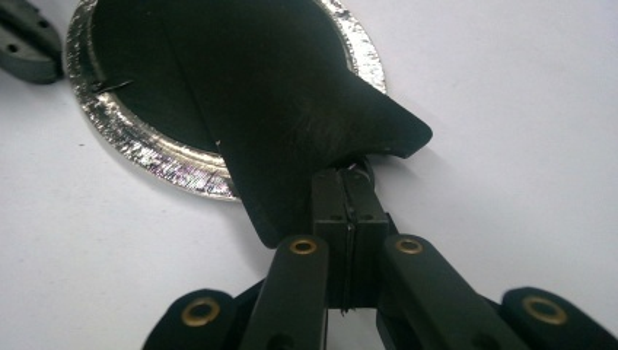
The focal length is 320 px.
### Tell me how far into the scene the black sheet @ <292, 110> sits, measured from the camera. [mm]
114

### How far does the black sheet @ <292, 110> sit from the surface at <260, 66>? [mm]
30

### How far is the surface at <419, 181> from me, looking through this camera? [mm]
122

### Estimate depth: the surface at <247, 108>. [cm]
11.3

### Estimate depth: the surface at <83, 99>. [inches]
4.8

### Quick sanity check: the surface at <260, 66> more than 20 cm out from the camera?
no

